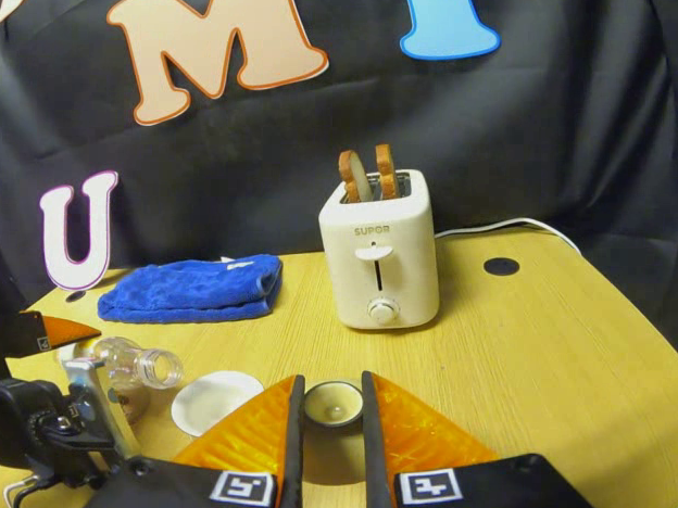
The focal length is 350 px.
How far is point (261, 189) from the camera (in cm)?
63.2
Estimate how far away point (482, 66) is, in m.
0.46
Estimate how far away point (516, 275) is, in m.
0.45
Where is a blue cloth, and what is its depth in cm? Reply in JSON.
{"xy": [189, 291], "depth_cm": 53.5}
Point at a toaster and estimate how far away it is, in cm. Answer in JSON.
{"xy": [378, 231], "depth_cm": 34.5}
